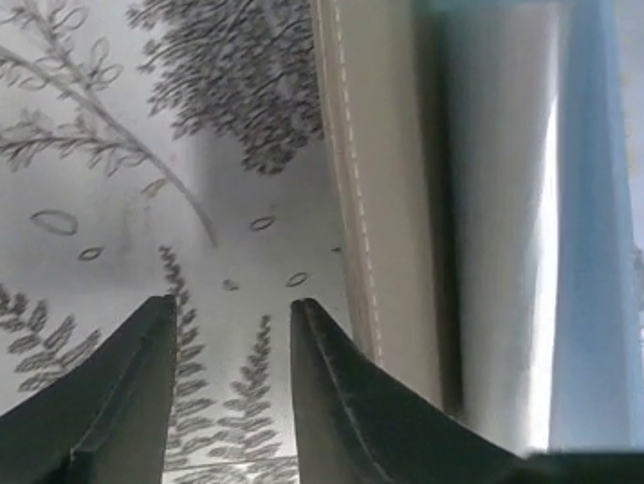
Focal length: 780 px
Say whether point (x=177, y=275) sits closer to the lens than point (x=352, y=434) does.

No

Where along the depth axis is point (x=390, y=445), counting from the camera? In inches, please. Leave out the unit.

3.2

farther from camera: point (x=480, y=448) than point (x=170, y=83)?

No

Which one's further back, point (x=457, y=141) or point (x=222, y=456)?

point (x=222, y=456)

